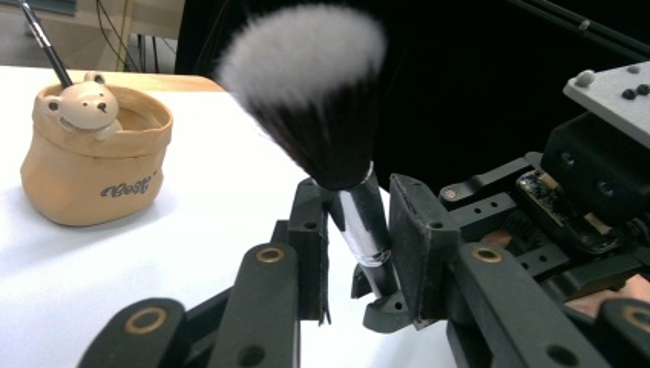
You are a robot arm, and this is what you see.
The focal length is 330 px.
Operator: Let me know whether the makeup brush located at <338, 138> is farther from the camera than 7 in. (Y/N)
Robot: N
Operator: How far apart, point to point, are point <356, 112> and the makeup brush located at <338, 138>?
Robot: approx. 0.3 in
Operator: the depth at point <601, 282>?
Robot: approx. 5.4 in
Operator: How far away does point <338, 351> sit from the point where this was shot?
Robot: approx. 9.3 in
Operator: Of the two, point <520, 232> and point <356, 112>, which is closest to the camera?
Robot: point <356, 112>
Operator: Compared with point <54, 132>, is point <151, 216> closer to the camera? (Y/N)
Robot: N
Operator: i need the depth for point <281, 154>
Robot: approx. 17.5 in
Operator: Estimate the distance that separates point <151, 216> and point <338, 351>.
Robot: approx. 6.9 in
